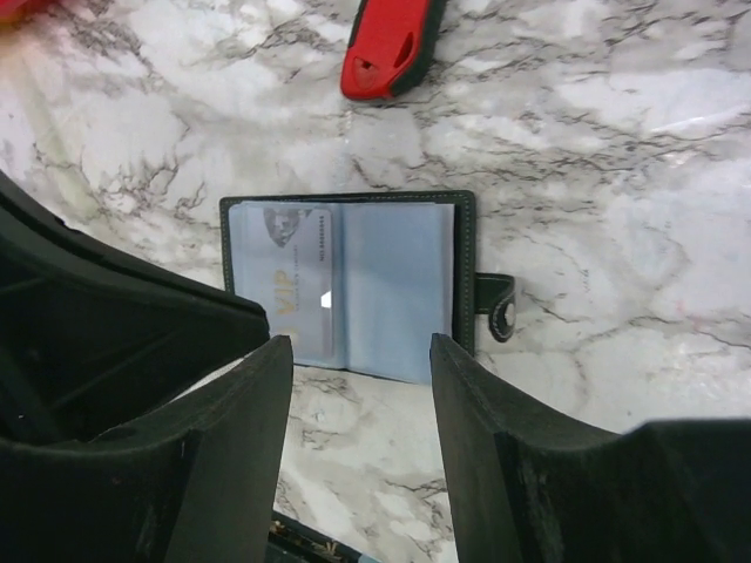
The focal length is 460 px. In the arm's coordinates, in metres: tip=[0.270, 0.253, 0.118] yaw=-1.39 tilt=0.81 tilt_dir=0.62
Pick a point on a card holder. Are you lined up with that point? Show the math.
Card holder: pixel (481, 293)
Going straight down, the gripper lands at: (436, 298)
Error right in the image ≈ 0.018 m
Error up in the image ≈ 0.001 m
Image right, in the arm's axes = (cos(yaw), sin(yaw)) = (cos(-1.39), sin(-1.39)) = (0.180, -0.984)
Image up, in the arm's axes = (-sin(yaw), cos(yaw)) = (0.984, 0.180)
Move = error right · image right + error up · image up = 0.018 · (0.180, -0.984) + 0.001 · (0.984, 0.180) = (0.004, -0.018) m
Target = tip + move = (0.270, 0.253) + (0.004, -0.018) = (0.274, 0.235) m
Distance to move = √(0.004² + (-0.018)²) = 0.018 m
Lined up (within 0.02 m)? 0.018 < 0.02, so yes
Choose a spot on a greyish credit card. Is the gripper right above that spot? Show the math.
Greyish credit card: pixel (279, 241)
Going straight down, the gripper lands at: (436, 298)
Error right in the image ≈ -0.095 m
Error up in the image ≈ 0.025 m
Image right, in the arm's axes = (cos(yaw), sin(yaw)) = (cos(-1.39), sin(-1.39)) = (0.180, -0.984)
Image up, in the arm's axes = (-sin(yaw), cos(yaw)) = (0.984, 0.180)
Move = error right · image right + error up · image up = -0.095 · (0.180, -0.984) + 0.025 · (0.984, 0.180) = (0.007, 0.098) m
Target = tip + move = (0.270, 0.253) + (0.007, 0.098) = (0.277, 0.351) m
Distance to move = √(0.007² + 0.098²) = 0.098 m
Lined up (within 0.02 m)? 0.098 ≥ 0.02, so no
